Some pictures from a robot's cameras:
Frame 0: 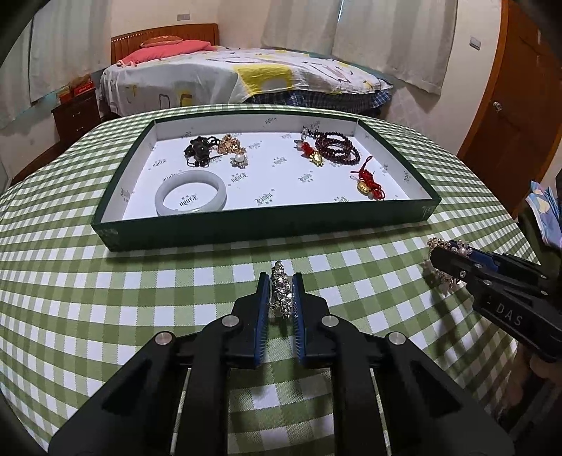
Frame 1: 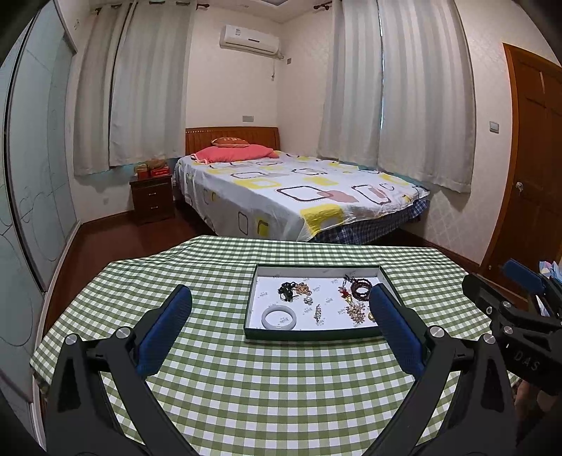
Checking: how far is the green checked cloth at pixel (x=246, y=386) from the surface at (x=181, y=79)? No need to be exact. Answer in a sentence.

The green checked cloth at pixel (x=246, y=386) and the surface at (x=181, y=79) are 106 inches apart.

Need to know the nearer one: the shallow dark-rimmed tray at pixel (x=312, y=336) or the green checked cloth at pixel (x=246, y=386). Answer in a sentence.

Of the shallow dark-rimmed tray at pixel (x=312, y=336) and the green checked cloth at pixel (x=246, y=386), the one in front from the camera's view is the green checked cloth.

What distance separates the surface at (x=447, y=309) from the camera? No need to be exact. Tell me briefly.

The depth of the surface at (x=447, y=309) is 16 inches.

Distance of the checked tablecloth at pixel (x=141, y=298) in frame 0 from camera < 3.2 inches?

No.

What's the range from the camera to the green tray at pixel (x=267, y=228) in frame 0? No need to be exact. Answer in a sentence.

From where the picture was taken, the green tray at pixel (x=267, y=228) in frame 0 is about 6 inches away.

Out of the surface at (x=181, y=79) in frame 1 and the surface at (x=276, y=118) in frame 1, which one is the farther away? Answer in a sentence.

Checking the surface at (x=181, y=79) in frame 1 against the surface at (x=276, y=118) in frame 1, the farther from the camera turns out to be the surface at (x=276, y=118) in frame 1.

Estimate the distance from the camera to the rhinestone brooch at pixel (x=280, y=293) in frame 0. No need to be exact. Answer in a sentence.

The distance from the camera to the rhinestone brooch at pixel (x=280, y=293) in frame 0 is 5 inches.

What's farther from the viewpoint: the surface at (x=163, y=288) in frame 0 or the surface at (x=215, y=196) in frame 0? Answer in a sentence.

Of the surface at (x=163, y=288) in frame 0 and the surface at (x=215, y=196) in frame 0, the one farther from the camera is the surface at (x=215, y=196) in frame 0.

